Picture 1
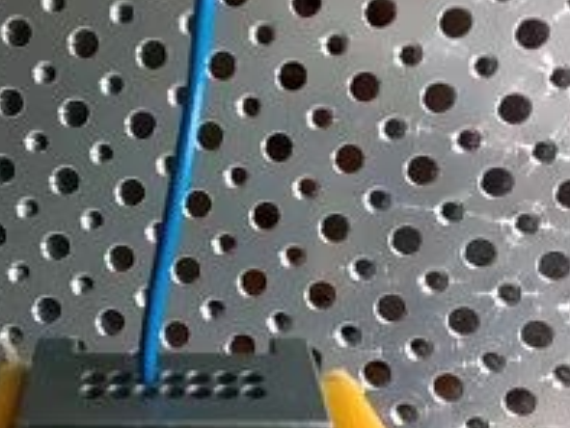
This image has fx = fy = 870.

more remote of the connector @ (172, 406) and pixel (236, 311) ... Pixel (236, 311).
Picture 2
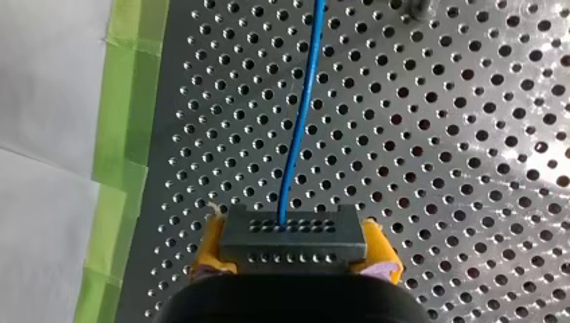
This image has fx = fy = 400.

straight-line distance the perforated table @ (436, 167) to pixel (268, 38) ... 16.0 centimeters.
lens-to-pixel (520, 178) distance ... 28.9 centimeters.
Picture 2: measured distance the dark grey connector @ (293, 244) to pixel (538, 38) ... 25.9 centimeters.
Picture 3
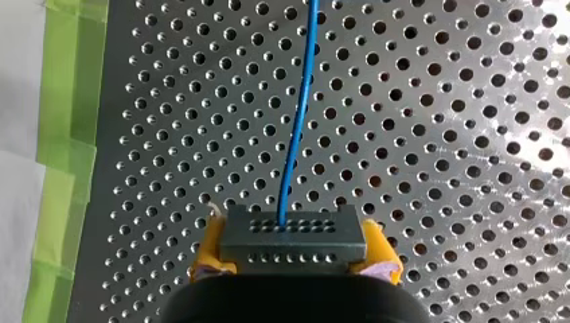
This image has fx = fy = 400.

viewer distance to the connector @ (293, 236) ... 11.7 centimeters.
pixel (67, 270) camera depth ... 33.5 centimeters.
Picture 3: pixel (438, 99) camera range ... 26.7 centimeters.
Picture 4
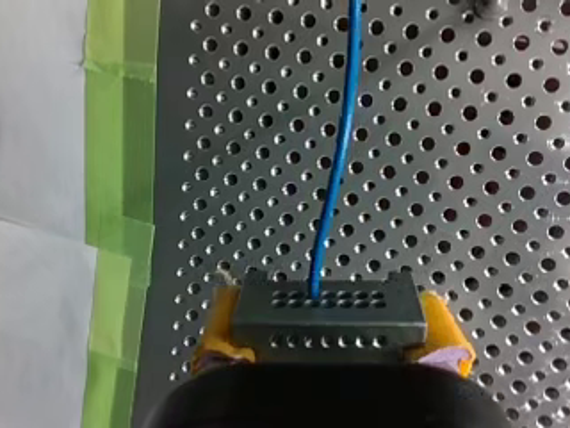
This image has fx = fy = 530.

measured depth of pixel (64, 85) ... 36.9 centimeters.
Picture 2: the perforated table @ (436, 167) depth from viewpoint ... 29.9 centimeters.
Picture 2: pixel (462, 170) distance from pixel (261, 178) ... 15.1 centimeters.
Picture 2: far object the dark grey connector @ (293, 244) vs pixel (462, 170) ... Pixel (462, 170).
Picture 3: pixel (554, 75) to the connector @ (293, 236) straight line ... 23.0 centimeters.
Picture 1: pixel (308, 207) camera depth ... 25.4 centimeters.
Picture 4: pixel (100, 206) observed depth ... 38.1 centimeters.
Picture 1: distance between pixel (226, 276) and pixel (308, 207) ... 3.1 centimeters.
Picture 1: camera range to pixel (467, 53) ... 24.9 centimeters.
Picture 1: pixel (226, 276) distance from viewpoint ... 25.6 centimeters.
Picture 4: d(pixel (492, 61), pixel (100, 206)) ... 26.9 centimeters.
